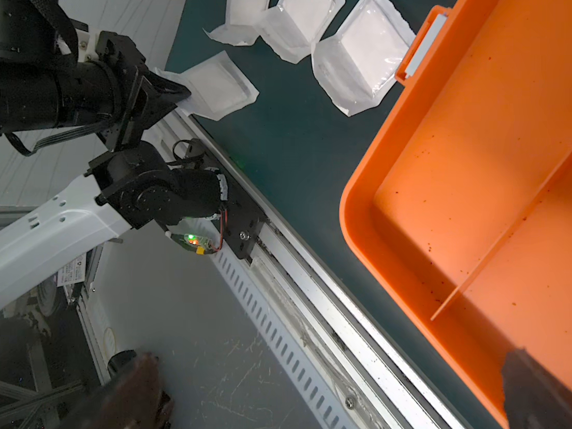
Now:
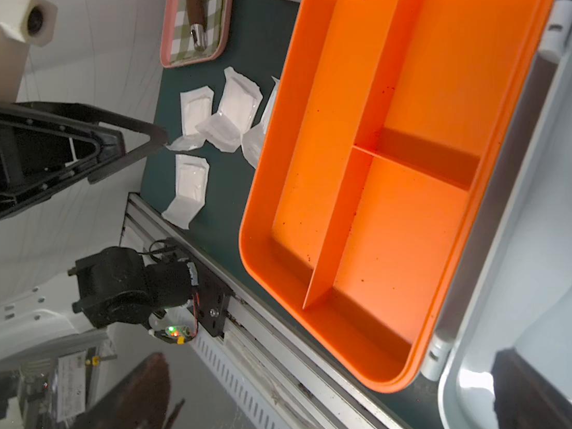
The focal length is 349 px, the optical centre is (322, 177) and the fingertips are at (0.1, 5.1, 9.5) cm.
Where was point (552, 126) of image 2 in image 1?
out of view
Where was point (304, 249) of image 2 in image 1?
[424, 234]
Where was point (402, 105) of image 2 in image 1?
out of view
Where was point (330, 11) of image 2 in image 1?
out of view
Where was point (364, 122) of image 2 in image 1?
out of view
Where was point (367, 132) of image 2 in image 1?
out of view
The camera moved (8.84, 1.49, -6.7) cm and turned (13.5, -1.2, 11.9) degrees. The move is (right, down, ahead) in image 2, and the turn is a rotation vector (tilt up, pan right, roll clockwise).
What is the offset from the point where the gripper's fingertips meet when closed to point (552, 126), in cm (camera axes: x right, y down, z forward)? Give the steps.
Match in image 1: out of view, so can't triangulate
Depth by eye ≈ 15.8 cm
Right of the camera = (x − centre x) × depth ÷ focal length = (552 − 322) × 15.8 ÷ 349 = 10.4 cm
Down from the camera = (y − centre y) × depth ÷ focal length = (126 − 177) × 15.8 ÷ 349 = -2.3 cm
From the fingertips = (right, down, depth) − fingertips = (10.4, -2.3, 15.8) − (0.1, 5.1, 9.5) = (10.3, -7.4, 6.3) cm
Between the fingers? no
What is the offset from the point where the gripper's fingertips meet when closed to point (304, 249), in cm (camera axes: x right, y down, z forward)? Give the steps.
Match in image 1: (424, 234)
Lens distortion: small
Without the rotation = (424, 234) rotated by (-13.5, 1.2, -11.9) degrees = (458, 298)
Parallax in x = 458 − 304 = 154 px
Pixels from centre = 458 − 322 = 136 px
Depth = (focal length × move right − pixels from centre × move ahead) ÷ parallax = (349 × 8.84 − 136 × (-6.7)) ÷ 154 = (3085.16 − (-911.2)) ÷ 154 = 3996.36 ÷ 154 = 26.0 cm
Right of the camera ≈ -1.3 cm
Down from the camera ≈ 5.0 cm
From the fingertips = (right, down, depth) − fingertips = (-1.3, 5.0, 26.0) − (0.1, 5.1, 9.5) = (-1.4, -0.1, 16.5) cm
Between the fingers? no
